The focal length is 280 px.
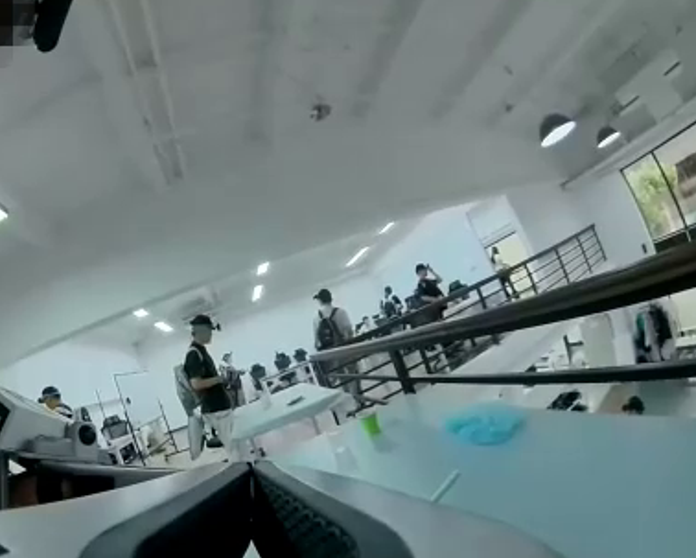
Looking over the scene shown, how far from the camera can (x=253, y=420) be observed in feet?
5.77

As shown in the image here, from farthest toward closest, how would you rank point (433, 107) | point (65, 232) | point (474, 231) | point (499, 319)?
point (474, 231) → point (433, 107) → point (65, 232) → point (499, 319)

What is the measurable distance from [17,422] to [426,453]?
0.82m

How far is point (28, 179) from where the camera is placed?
139.1 centimetres

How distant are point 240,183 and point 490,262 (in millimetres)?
4604

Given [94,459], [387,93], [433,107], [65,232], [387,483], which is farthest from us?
[433,107]

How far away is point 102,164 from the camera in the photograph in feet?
6.37

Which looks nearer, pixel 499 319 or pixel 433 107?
pixel 499 319

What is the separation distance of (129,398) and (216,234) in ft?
9.20

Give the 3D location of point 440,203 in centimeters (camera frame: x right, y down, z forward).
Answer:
(136.2, -109.0, 421.7)

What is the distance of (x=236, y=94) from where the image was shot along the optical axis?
7.855 ft

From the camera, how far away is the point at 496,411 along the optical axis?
709 mm

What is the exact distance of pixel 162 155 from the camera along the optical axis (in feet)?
7.63

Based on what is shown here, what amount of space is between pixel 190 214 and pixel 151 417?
3.29m

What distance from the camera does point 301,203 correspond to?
3318mm

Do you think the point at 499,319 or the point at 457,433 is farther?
the point at 499,319

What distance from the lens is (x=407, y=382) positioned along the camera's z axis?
4.743ft

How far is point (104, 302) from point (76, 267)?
1.773 feet

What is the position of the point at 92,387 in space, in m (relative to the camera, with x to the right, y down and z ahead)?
(-4.274, 1.788, 3.169)

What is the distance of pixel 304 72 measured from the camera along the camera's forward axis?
261.5 centimetres

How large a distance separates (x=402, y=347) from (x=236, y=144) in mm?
2914

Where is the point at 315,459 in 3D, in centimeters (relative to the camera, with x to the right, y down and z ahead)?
(-7.8, 61.6, 84.1)

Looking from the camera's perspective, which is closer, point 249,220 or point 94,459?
point 94,459
